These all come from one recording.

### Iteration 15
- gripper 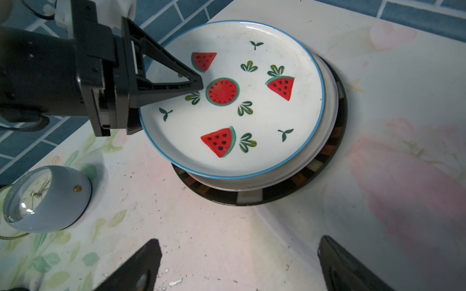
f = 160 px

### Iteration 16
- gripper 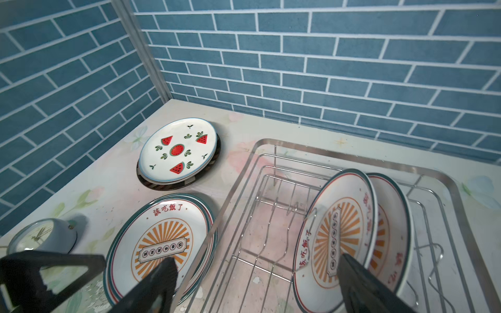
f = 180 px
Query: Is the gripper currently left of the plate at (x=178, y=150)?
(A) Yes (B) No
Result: B
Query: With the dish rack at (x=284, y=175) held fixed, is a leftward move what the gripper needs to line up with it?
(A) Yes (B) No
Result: B
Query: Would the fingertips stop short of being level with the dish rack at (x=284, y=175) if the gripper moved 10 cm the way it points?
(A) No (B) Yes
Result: B
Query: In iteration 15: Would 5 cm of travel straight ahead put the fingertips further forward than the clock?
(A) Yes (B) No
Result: B
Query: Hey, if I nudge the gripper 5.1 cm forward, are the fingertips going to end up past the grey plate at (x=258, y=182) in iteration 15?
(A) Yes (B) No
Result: B
